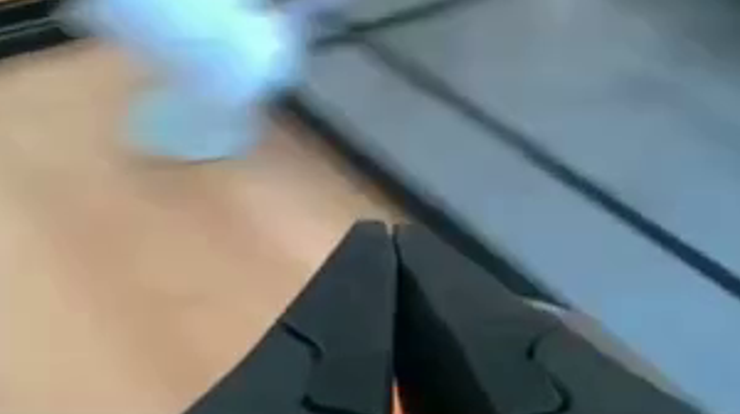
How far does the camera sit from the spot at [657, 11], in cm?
306 centimeters
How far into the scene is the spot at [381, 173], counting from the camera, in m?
0.65 meters
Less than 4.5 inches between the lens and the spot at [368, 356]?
yes
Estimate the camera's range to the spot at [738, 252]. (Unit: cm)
206 centimeters
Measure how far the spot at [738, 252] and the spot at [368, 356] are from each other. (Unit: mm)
2188 millimeters
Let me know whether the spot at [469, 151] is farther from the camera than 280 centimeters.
no
